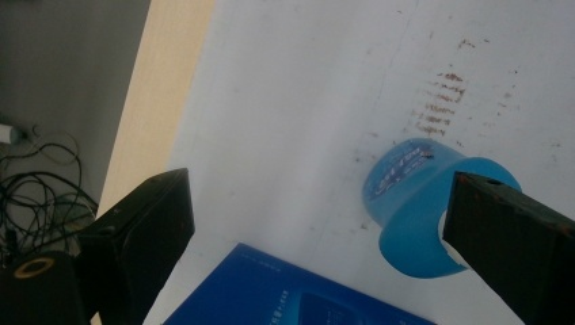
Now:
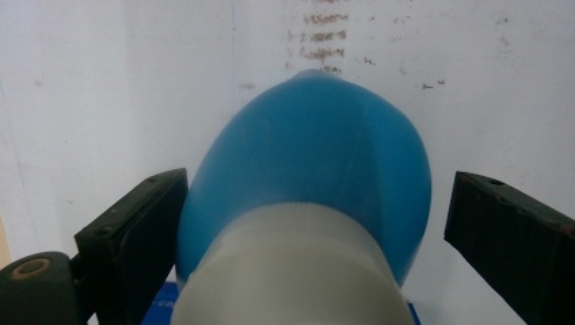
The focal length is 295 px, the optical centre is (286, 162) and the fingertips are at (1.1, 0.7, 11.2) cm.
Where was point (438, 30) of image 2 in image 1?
[511, 138]
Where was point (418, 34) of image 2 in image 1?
[497, 137]
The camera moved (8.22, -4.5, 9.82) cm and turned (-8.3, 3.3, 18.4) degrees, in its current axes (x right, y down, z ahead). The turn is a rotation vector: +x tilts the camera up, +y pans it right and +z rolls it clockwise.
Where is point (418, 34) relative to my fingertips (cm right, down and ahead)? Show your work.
Match in image 1: (497, 137)
Lens distortion: small
Without the rotation = (497, 137) rotated by (8.3, -3.3, -18.4) degrees = (455, 32)
Disparity in x = 455 - 418 = 37 px
Pixels from centre = 455 - 286 = 169 px
Depth = (focal length × move right - pixels from centre × move ahead) / disparity = (295 × 8.22 - 169 × 9.82) / 37 = (2424.9 - 1659.58) / 37 = 765.32 / 37 = 20.7 cm
Right of the camera ≈ 9.4 cm
Down from the camera ≈ -9.1 cm
Offset = (right, down, depth) - fingertips = (9.4, -9.1, 20.7) - (1.1, 0.7, 11.2) = (8.3, -9.8, 9.5) cm
Between the fingers? no
